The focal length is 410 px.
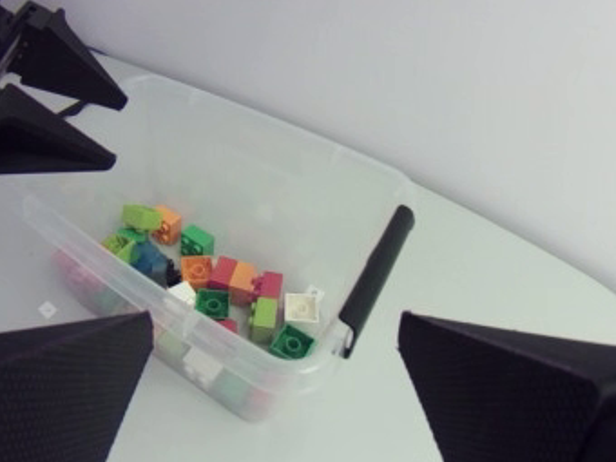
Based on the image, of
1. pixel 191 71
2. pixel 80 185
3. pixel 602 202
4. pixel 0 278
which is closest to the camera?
pixel 80 185

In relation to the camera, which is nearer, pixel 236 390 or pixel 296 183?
pixel 236 390

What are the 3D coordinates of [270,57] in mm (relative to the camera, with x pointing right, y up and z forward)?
(-56, 275, 610)

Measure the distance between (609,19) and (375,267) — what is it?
42.9cm

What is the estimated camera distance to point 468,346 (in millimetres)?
81

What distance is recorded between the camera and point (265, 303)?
37.5 cm

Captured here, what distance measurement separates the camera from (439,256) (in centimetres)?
50.7

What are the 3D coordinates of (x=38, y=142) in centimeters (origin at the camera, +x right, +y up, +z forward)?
(-13.8, 4.5, 17.6)

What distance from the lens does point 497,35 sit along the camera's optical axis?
431mm

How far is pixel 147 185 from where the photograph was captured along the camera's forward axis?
0.417 meters

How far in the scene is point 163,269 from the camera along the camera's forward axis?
1.199ft

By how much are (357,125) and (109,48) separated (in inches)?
23.08

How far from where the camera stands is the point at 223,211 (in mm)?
398

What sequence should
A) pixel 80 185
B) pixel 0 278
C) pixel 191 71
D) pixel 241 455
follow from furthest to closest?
pixel 191 71
pixel 0 278
pixel 80 185
pixel 241 455

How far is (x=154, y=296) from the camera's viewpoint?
7.78 inches

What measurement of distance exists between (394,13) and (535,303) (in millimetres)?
420

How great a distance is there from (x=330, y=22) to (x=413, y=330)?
1.743ft

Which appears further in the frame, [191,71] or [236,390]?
[191,71]

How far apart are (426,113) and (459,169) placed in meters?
0.096

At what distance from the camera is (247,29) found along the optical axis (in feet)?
1.963

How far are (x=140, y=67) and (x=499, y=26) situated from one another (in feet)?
2.196

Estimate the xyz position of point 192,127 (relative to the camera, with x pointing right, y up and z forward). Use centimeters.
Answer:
(-10.5, 9.5, 36.2)

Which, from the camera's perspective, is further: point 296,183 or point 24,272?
point 24,272
